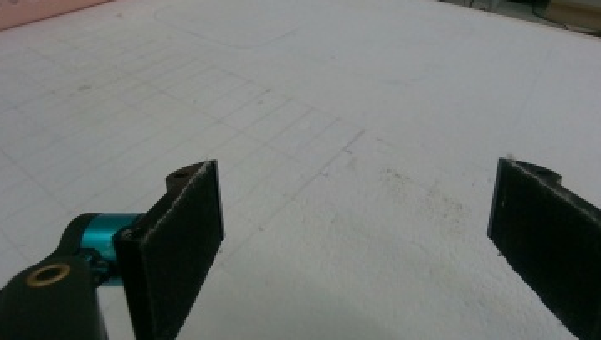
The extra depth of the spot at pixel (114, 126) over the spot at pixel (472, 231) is 2.5 inches.
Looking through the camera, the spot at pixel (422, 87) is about 10.3 inches away.
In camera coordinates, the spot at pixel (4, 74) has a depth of 11.0 inches.
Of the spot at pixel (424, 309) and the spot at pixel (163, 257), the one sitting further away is the spot at pixel (424, 309).
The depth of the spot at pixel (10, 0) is 13.2 inches.
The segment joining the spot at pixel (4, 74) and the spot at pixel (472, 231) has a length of 13.2 inches.
